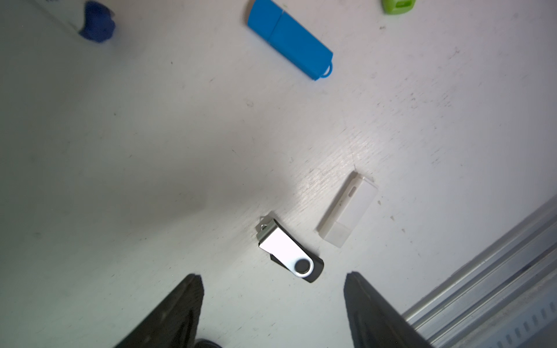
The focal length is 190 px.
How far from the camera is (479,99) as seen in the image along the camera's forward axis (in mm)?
139

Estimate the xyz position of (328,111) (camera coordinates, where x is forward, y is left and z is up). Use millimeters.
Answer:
(128, -34, 37)

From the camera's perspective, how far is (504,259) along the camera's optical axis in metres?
0.183

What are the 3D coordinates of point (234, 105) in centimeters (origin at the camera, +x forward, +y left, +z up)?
(11.9, 2.6, 3.8)

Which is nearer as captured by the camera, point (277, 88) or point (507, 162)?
point (277, 88)

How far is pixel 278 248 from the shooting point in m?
0.136

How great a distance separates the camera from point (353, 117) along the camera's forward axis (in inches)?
5.15

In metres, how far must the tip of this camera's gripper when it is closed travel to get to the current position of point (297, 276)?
0.053

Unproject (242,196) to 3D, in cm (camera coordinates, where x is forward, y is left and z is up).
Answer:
(13.3, 2.3, -1.6)

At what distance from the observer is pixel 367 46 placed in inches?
4.79

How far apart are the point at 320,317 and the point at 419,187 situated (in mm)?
130

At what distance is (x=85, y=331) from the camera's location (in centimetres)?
14.1

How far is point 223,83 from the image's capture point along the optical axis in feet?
0.381

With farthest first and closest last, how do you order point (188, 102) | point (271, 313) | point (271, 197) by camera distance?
point (271, 313), point (271, 197), point (188, 102)

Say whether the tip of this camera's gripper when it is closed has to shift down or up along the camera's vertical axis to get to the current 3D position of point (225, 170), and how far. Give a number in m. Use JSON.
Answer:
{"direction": "up", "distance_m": 0.052}

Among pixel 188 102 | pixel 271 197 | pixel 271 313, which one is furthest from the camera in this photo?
pixel 271 313

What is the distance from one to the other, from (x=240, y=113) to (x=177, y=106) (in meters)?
0.037

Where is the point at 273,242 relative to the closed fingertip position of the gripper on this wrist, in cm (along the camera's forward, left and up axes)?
(3.9, 0.2, 0.6)

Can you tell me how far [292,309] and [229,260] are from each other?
69 mm

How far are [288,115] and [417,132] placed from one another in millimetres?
95

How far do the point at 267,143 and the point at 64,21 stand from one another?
0.109 meters

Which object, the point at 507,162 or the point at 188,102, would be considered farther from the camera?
the point at 507,162

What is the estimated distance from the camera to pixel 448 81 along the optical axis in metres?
0.133

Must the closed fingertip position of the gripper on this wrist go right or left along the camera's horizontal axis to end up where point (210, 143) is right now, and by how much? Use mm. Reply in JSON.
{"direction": "left", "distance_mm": 42}

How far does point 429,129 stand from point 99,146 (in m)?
0.216

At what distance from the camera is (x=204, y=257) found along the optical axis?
0.459ft
